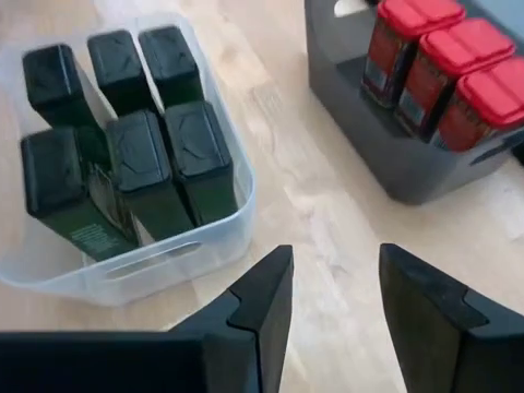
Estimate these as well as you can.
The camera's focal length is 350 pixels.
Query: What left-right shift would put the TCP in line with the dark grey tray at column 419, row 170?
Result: right by 7.1 centimetres
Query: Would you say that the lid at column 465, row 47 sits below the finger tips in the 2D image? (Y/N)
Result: N
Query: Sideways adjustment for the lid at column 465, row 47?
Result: right by 11.4 centimetres
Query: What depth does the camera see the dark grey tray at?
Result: 24.2 centimetres
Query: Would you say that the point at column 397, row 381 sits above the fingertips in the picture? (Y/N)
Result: N
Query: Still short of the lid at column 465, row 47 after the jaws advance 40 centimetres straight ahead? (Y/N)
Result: N
